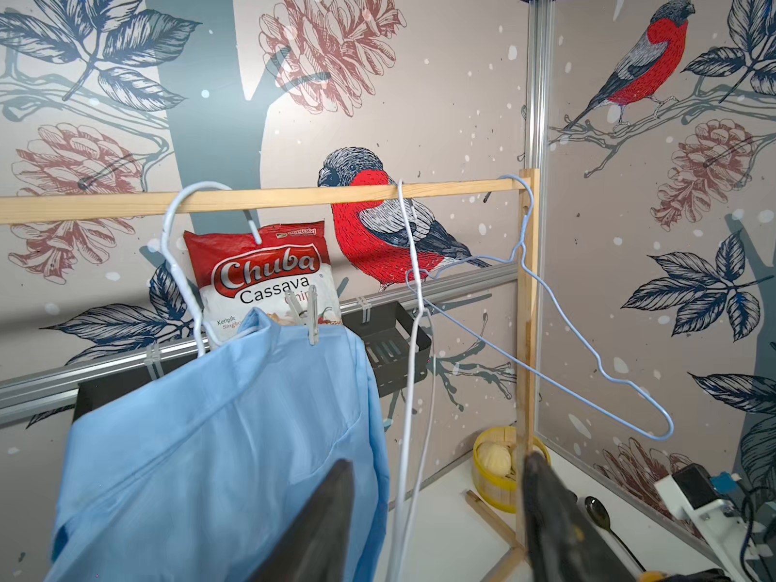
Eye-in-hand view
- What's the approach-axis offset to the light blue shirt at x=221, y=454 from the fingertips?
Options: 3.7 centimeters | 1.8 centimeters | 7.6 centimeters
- 7.6 centimeters
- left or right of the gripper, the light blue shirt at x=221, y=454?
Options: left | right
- left
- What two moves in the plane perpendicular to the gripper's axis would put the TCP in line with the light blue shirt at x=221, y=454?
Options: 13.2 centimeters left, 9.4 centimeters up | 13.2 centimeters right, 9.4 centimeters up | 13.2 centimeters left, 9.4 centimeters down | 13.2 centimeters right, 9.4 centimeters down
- 13.2 centimeters left, 9.4 centimeters down
